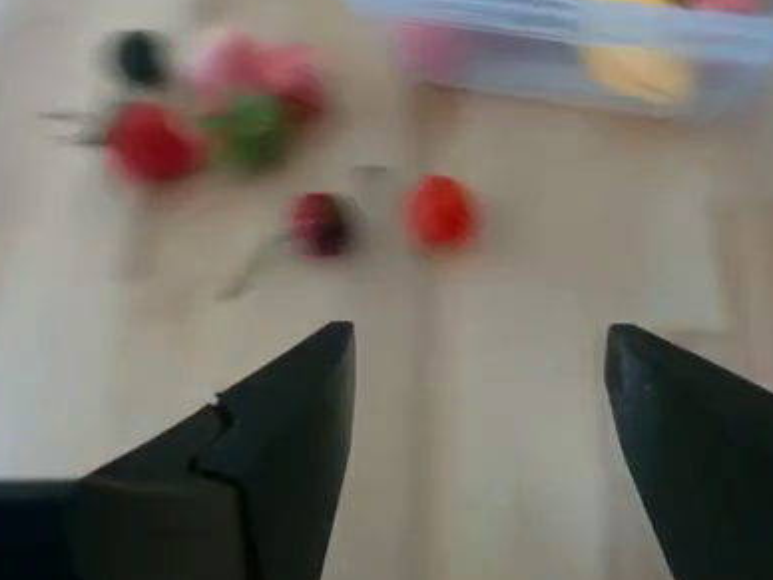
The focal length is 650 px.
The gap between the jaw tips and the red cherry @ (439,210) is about 11.3 centimeters.
